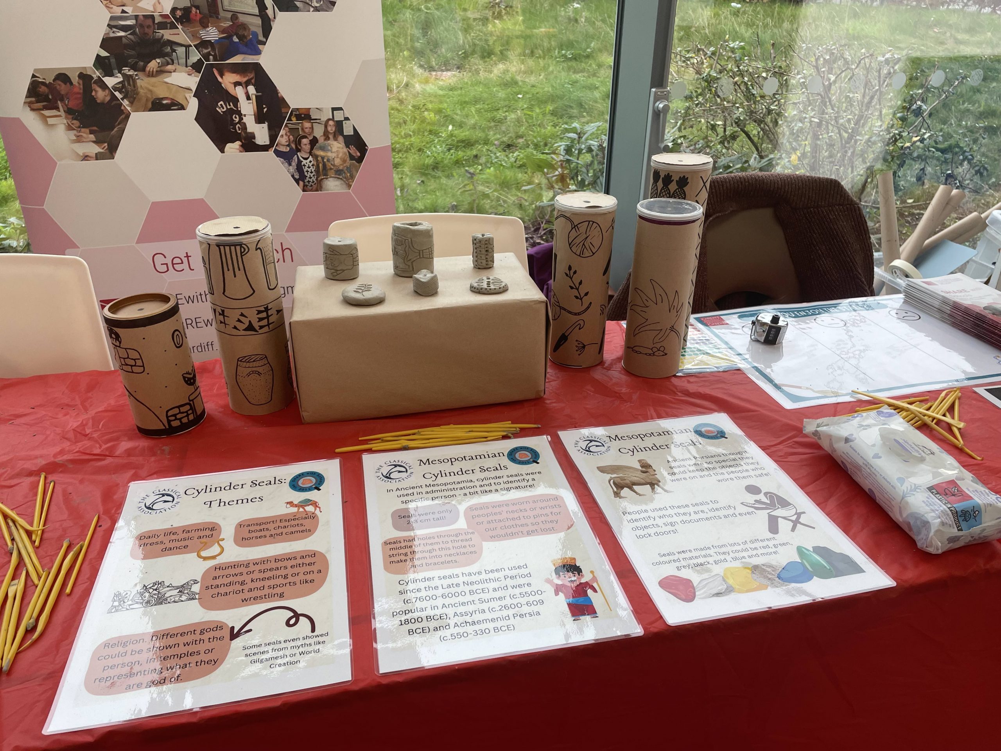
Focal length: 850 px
- breadth of the printed paper worksheet at (x=212, y=598) (cm): 21.1
- the pile of yellow sticks at (x=436, y=435) measured length (cm): 21.5
- direct distance the cardboard tube with pineapple drawing at (x=661, y=284)–the pile of yellow sticks at (x=436, y=435) (cm): 30.7
- the cardboard tube with pineapple drawing at (x=661, y=284) span across (cm): 6.9
- foreground pick, the pile of yellow sticks at (x=436, y=435) vs the printed paper worksheet at (x=212, y=598): printed paper worksheet
- length (the printed paper worksheet at (x=212, y=598)) (cm): 29.9
